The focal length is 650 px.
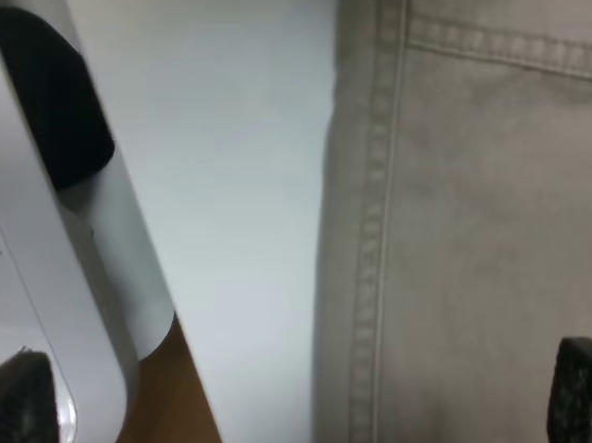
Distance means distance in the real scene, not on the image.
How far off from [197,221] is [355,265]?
49mm

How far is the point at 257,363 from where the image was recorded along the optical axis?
0.203 meters

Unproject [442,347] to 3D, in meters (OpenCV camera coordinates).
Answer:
(0.045, 0.039, 0.202)

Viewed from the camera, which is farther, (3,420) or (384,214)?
(384,214)

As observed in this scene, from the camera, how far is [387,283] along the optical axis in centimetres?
19.6

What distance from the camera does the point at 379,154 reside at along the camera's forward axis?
7.41 inches

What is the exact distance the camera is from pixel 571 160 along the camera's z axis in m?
0.190

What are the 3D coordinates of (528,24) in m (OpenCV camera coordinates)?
(0.064, -0.054, 0.181)

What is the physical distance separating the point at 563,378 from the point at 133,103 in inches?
5.24

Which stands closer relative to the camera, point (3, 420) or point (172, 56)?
point (3, 420)

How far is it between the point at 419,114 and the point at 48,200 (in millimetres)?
258

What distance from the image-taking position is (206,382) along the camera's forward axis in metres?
0.204

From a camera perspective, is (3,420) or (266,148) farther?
(266,148)

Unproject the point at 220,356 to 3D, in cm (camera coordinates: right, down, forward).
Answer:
(-2.4, 4.2, 20.2)

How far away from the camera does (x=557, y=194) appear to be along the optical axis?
0.192 meters

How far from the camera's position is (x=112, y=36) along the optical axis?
0.596ft

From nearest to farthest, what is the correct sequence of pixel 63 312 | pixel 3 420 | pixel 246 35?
pixel 3 420 < pixel 246 35 < pixel 63 312

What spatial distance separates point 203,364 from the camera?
0.665ft

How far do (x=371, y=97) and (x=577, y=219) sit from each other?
0.071 meters

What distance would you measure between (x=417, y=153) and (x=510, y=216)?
0.034 metres

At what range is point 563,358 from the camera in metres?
0.109

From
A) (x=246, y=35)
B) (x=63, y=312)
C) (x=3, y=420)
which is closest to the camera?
(x=3, y=420)
